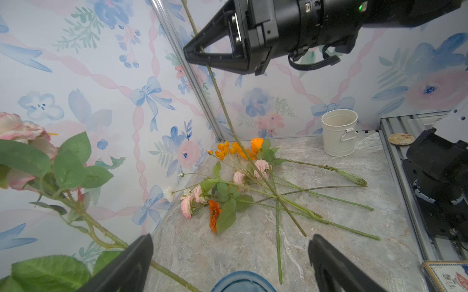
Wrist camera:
### Next: overall length of the white bucket.
0.146 m

### i need the depth for the white bucket
0.548 m

### What's the camera depth reading for the blue vase?
0.205 m

### Give the 3D distance separating the blue vase seen at 242,281 and the white bucket seen at 338,120.
0.547 m

